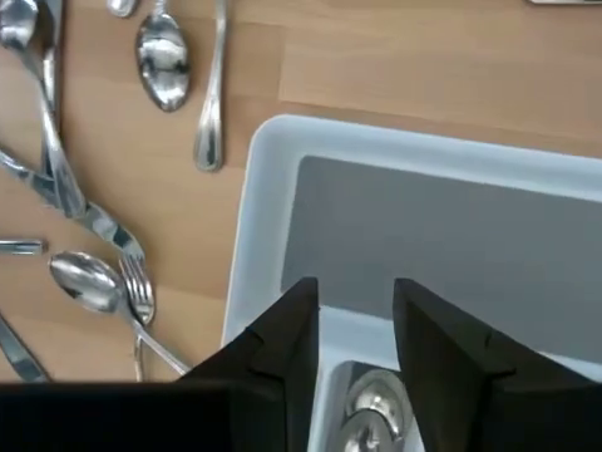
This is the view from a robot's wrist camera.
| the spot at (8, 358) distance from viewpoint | 338 millimeters |
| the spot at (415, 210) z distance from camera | 251 millimeters |
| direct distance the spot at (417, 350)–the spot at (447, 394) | 15 millimeters |
